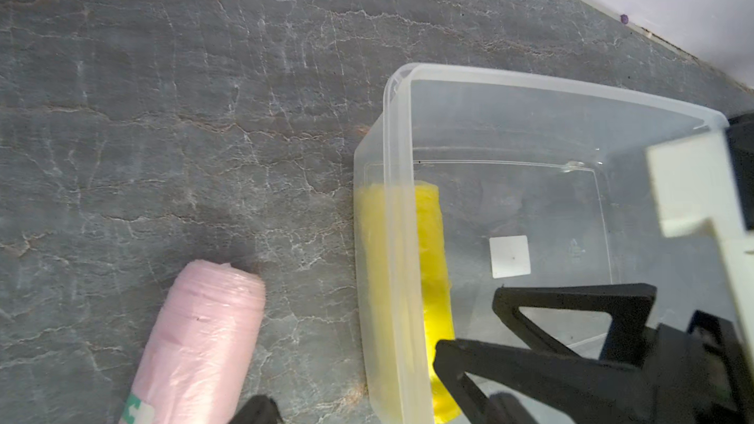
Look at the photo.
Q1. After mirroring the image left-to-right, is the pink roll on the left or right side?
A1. right

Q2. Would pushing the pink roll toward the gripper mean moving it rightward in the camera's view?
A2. yes

